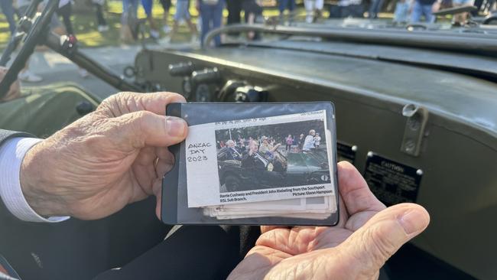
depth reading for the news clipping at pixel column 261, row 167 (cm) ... 42.3
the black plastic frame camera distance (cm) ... 42.8
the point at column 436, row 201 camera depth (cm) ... 45.1
